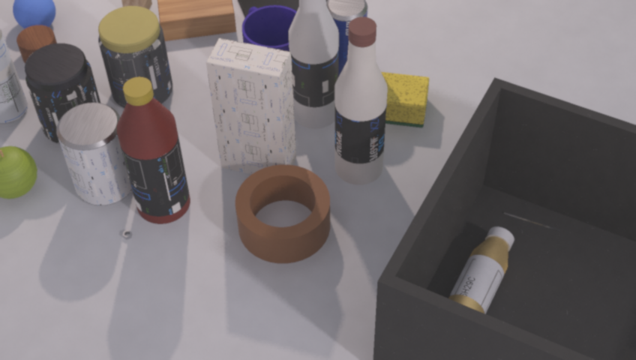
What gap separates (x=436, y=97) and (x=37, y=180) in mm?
523

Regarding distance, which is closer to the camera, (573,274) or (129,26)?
(573,274)

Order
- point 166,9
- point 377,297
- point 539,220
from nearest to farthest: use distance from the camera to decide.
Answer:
point 377,297 < point 539,220 < point 166,9

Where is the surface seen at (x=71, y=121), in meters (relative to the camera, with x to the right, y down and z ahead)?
(-0.284, -0.067, 1.107)

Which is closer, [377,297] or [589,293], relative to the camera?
[377,297]

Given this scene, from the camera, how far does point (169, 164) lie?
1078mm

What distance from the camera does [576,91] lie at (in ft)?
4.192

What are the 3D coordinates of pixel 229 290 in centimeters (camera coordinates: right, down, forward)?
(-10.1, 12.5, 108.7)

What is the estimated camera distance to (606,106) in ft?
4.132

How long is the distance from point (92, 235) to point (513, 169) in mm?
503

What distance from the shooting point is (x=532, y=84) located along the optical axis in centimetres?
128.8

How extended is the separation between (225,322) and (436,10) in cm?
58.5

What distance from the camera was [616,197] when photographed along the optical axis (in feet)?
3.546

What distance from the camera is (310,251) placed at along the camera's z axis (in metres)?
1.107

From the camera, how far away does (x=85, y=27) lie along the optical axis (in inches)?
54.14

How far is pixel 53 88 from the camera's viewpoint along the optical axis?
115.1cm

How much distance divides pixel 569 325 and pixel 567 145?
19.8 centimetres
